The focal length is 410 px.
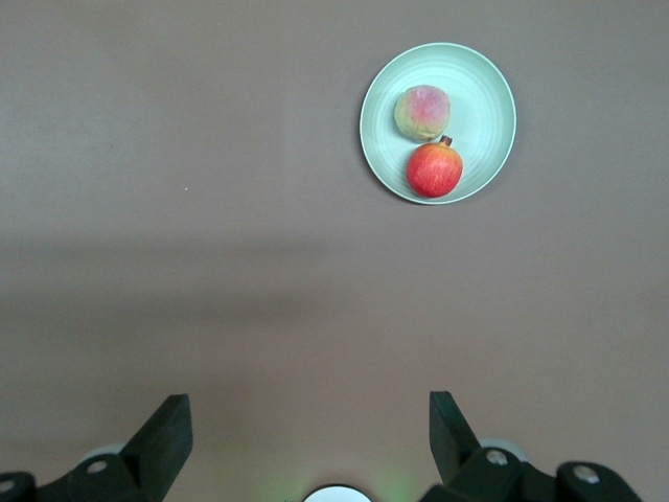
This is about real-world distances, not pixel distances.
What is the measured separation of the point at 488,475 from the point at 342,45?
0.604 m

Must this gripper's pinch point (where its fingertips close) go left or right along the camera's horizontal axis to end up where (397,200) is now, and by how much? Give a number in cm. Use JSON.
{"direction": "right", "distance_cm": 10.4}

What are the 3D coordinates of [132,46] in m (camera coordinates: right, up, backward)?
(-0.302, 0.304, -0.590)

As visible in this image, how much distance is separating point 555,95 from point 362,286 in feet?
1.327

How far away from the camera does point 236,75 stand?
1.951 ft

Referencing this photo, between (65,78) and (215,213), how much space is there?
11.70 inches

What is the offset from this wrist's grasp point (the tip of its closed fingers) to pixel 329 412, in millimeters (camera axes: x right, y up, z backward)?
(-1, -212, -522)

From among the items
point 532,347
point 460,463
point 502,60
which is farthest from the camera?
point 532,347

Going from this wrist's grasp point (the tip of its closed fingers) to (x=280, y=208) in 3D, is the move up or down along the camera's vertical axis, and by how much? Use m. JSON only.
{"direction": "up", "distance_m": 0.128}

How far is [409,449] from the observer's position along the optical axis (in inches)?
27.33

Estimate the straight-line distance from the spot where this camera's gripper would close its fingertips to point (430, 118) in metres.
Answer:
0.469

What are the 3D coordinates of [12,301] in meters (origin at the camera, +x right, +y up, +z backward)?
(-0.536, -0.081, -0.661)

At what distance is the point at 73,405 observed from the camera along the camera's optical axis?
692 millimetres

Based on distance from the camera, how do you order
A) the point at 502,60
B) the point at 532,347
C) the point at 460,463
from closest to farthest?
the point at 460,463
the point at 502,60
the point at 532,347

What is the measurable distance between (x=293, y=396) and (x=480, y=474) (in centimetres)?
62.3

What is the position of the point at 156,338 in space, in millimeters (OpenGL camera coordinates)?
(-300, -142, -668)

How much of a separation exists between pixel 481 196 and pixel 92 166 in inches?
23.70

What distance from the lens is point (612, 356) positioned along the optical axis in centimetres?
65.9

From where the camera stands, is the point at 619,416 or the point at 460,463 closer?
the point at 460,463

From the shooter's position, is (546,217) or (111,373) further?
(111,373)

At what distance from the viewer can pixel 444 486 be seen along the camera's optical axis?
8.8 centimetres

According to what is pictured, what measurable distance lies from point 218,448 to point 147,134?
535 millimetres

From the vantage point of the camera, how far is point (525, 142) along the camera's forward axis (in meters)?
0.604

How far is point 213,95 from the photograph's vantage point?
1.970ft

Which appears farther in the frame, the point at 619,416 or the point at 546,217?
the point at 619,416

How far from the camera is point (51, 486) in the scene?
104 mm

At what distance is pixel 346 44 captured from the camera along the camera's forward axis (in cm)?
58.5
